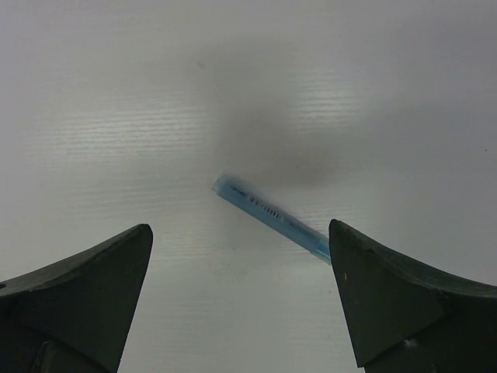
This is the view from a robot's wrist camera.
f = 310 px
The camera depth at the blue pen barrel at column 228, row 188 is 21.1 cm.
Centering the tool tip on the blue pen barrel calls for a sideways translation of 0.9 cm to the left.
